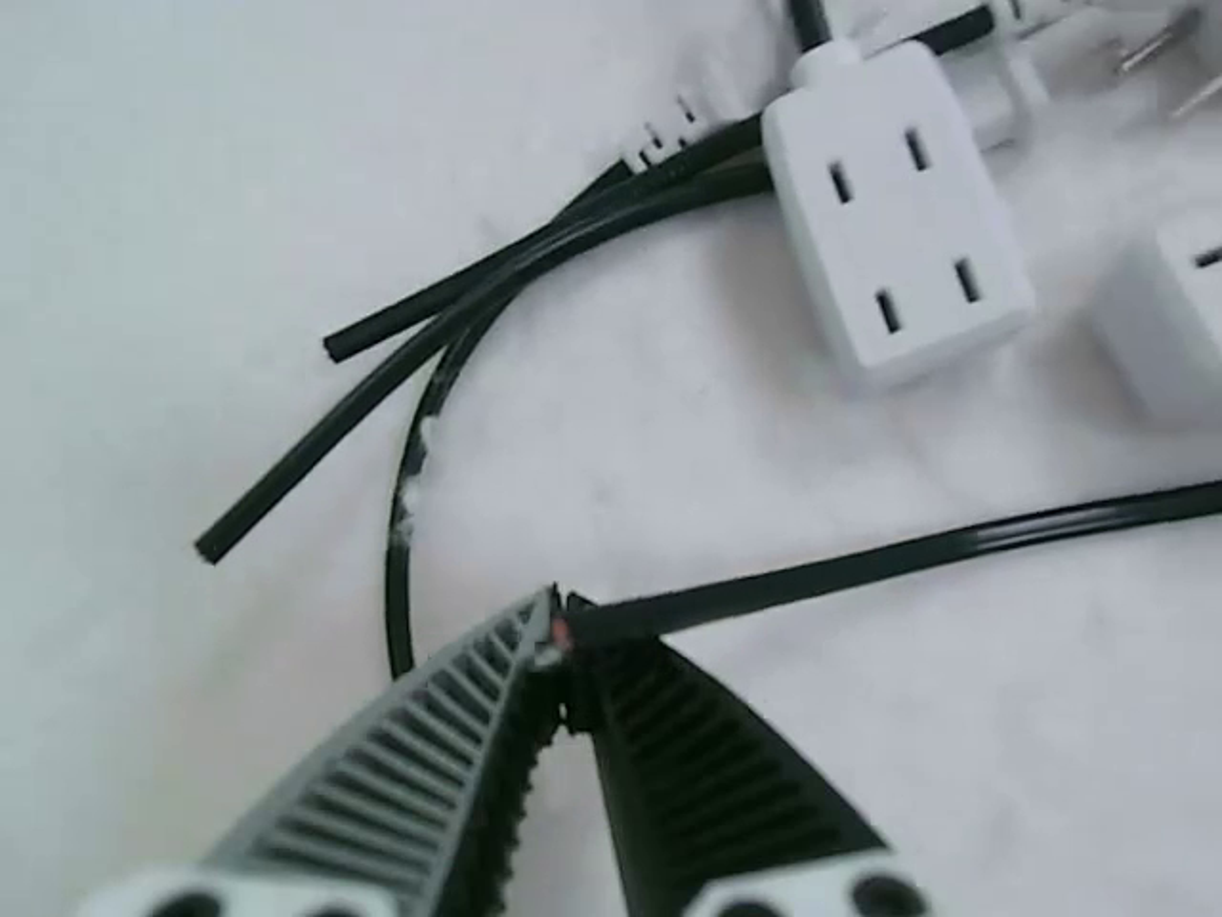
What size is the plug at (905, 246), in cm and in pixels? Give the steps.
Actual size: about 5.8 cm
Opposite edges: (830, 45), (948, 362)
Size in the image = sqrt((948 - 830)^2 + (362 - 45)^2) = 338 px
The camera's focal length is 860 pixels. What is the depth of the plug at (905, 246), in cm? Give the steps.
Distance from the camera = focal length * actual size / size in the image = 860 * 5.8 / 338 = 14.8 cm
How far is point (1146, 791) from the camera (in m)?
0.126
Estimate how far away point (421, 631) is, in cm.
15.5
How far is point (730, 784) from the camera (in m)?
0.094
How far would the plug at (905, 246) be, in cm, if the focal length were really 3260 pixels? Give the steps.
Distance from the camera = focal length * actual size / size in the image = 3260 * 5.8 / 338 = 55.9 cm
